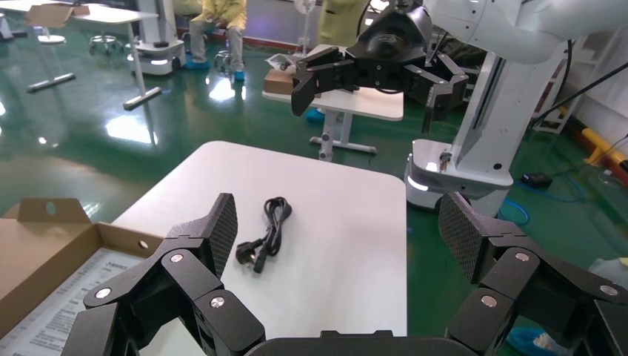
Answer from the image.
How far is the spot at pixel (138,142) from me, looking through this camera? (Unit: m) Tell me briefly. -> Maybe 2.25m.
Could you estimate how far the spot at pixel (312,307) is from the camera? (Unit: m) Tell me briefly. -> It's about 0.52m away.
Quick one: depth of the spot at pixel (390,113)? (Unit: m) Tell me briefly. -> 1.25m or so.
Please compute the straight-line distance between the spot at pixel (390,113) and the spot at pixel (11,107). (Unit: m) Tell me briefly. -> I'd say 2.98m.
Is the spot at pixel (559,236) more in the foreground than the spot at pixel (350,142)? (yes/no) -> Yes.
Say how far the spot at pixel (350,142) is from the spot at pixel (138,142). (Unit: m) Tell me briefly. -> It comes to 1.54m.
Does the spot at pixel (571,159) sit beyond the 1.6m mark from the camera? (yes/no) -> Yes.
Tell me the distance between the camera and the spot at pixel (11,107). (Unit: m) Tell me briefly. -> Maybe 2.51m.
